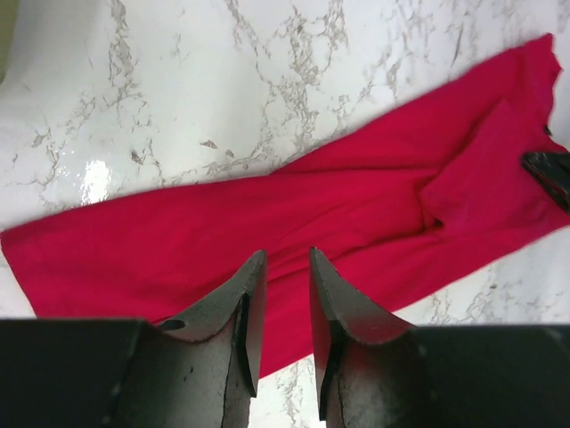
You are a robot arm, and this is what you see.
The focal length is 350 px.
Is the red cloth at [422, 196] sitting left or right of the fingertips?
right
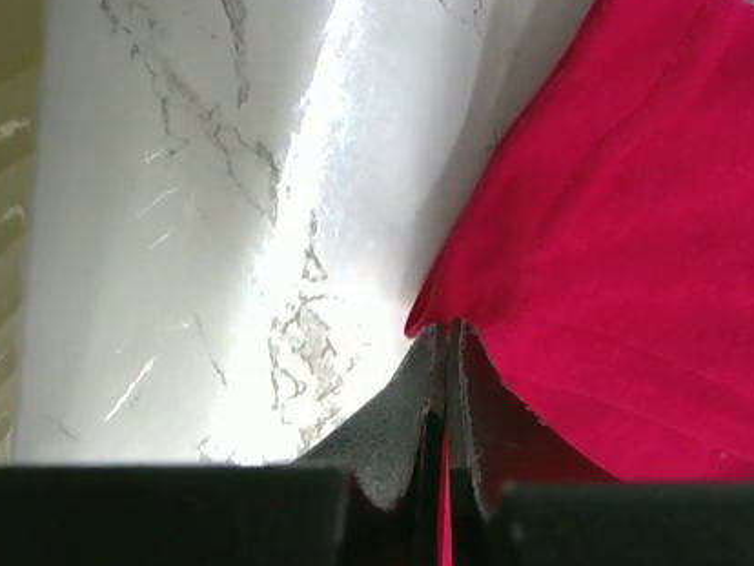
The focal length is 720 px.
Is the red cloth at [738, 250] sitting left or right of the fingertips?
right
